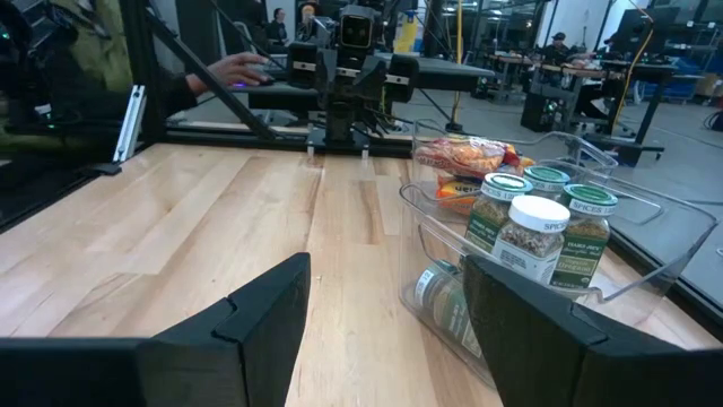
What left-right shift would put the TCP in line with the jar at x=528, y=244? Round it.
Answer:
Right: 11 centimeters.
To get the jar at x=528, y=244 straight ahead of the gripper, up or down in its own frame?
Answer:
Down.
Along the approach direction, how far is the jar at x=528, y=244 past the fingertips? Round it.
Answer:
14 centimeters.
